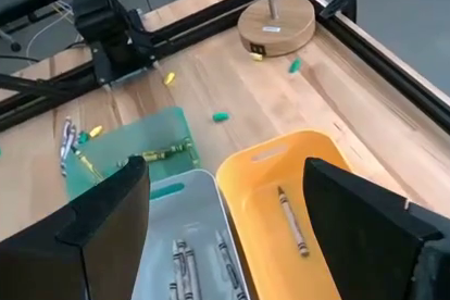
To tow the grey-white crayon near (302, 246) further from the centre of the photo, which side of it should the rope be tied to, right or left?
Right.
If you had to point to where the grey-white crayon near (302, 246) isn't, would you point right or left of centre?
Left.
